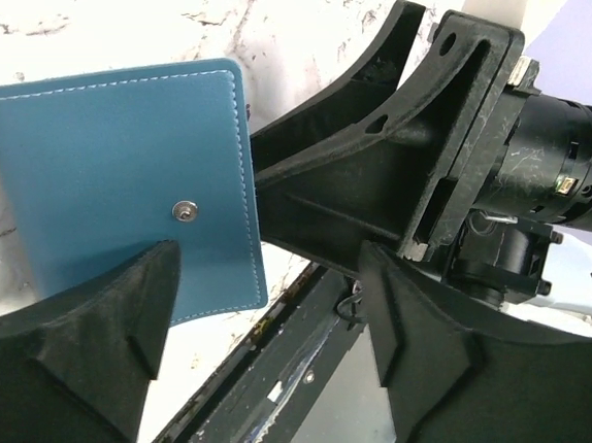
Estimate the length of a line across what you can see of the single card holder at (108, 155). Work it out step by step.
Actual size ≈ 7.4 cm
Edges: (13, 213), (252, 185)
Size in the image = sqrt((252 - 13)^2 + (213 - 185)^2) = 241 px
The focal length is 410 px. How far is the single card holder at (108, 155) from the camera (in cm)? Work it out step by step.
Depth = focal length * actual size / size in the image = 410 * 7.4 / 241 = 12.6 cm
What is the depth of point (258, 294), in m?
0.162
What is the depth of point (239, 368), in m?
0.280
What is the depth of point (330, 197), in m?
0.161
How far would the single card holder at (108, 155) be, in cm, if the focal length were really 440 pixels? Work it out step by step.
Depth = focal length * actual size / size in the image = 440 * 7.4 / 241 = 13.5 cm
